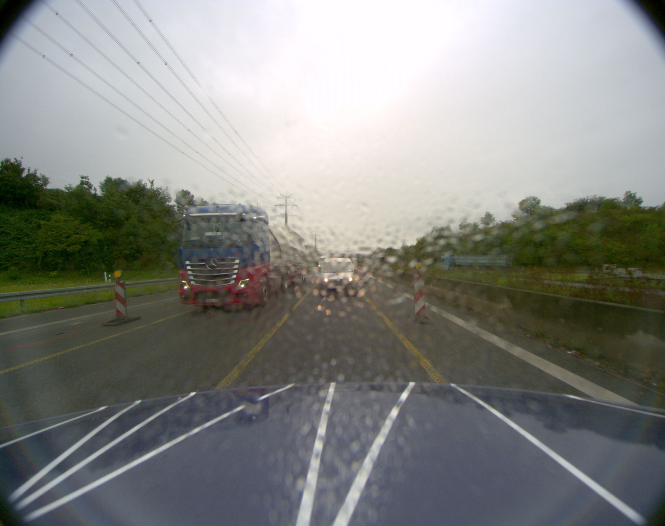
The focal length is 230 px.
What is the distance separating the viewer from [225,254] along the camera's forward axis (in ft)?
24.1

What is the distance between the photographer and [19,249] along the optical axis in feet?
83.2

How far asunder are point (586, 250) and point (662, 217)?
1949cm

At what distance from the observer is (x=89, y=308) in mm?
9935

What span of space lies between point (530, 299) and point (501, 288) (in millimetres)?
2358

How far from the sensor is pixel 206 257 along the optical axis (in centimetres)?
731

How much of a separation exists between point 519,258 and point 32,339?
6601cm

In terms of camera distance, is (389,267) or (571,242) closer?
(389,267)

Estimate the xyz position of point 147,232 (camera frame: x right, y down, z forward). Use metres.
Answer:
(-28.02, -4.92, 35.11)

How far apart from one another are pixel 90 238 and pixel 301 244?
27.9 m

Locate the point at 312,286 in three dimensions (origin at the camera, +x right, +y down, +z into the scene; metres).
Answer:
(-1.49, 1.48, 16.55)

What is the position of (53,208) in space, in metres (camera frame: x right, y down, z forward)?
(-38.07, -7.71, 31.76)

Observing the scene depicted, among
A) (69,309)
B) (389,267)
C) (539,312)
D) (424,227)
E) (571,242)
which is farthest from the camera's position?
(571,242)

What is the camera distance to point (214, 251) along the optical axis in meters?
7.32

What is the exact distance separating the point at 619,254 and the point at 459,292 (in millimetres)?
60212

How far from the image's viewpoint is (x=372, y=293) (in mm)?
12197

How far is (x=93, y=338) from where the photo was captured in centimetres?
582

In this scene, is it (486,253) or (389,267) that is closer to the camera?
(389,267)

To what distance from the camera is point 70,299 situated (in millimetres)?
12222

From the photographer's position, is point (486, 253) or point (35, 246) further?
point (486, 253)

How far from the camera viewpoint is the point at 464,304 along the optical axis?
291 inches

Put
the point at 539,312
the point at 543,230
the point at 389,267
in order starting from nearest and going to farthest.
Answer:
the point at 539,312, the point at 389,267, the point at 543,230

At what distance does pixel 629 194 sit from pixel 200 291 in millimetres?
96426
